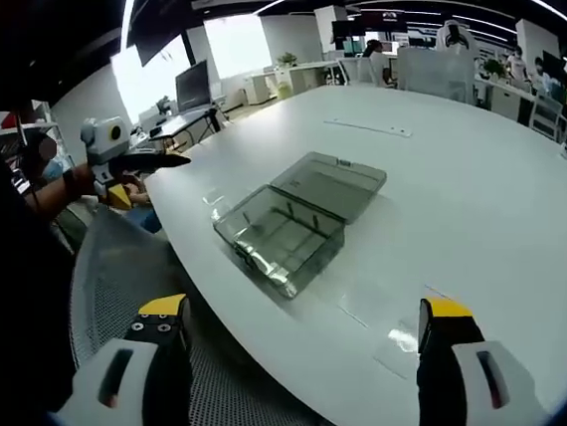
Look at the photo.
The point at (358, 170) sits 33.1 centimetres from the camera.
In this image, the depth of the lid at (333, 184) is roughly 33.8 centimetres.
Along the camera's viewing axis, the point at (266, 86) is 409.4 centimetres out.
The estimated depth of the point at (119, 202) from the camera is 20.0 centimetres.
Of the point at (218, 46) and the point at (348, 133), the one sitting further away is the point at (218, 46).
Measured from the camera, the closer of the point at (350, 63) and the point at (302, 74) is the point at (350, 63).
